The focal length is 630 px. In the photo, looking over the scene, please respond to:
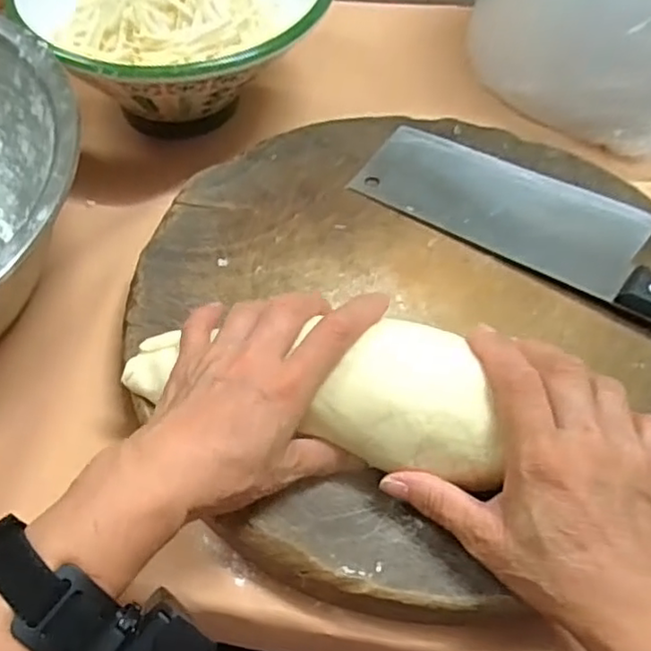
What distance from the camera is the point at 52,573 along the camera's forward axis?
0.224m

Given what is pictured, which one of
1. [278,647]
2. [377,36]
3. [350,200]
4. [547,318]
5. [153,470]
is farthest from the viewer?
[377,36]

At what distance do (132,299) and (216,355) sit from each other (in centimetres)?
11.8

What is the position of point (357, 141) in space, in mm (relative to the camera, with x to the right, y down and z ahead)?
(17, -126, 511)

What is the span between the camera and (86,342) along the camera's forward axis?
41.9 centimetres

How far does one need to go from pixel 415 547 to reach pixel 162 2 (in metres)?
0.414

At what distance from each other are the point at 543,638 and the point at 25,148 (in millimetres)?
474

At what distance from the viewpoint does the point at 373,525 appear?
0.322 metres

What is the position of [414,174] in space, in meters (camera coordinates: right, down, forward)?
(0.055, -0.097, 0.488)

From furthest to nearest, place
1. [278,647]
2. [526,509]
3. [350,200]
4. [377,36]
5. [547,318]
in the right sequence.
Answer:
[377,36], [350,200], [547,318], [278,647], [526,509]

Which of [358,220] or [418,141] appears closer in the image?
[358,220]

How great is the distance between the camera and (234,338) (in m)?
0.322

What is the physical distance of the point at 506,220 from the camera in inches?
18.16

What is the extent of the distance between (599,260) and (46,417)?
35.7cm

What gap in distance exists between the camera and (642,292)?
42.1 cm

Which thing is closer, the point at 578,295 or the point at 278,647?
the point at 278,647

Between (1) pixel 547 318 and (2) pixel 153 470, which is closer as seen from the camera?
(2) pixel 153 470

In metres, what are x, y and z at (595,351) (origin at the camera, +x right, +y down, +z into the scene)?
(0.152, 0.021, 0.409)

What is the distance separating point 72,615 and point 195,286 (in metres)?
0.232

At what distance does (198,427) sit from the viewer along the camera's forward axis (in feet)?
0.898

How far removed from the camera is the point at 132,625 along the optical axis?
255 millimetres

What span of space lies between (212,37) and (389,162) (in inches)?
6.00

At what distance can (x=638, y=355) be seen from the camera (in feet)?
1.353
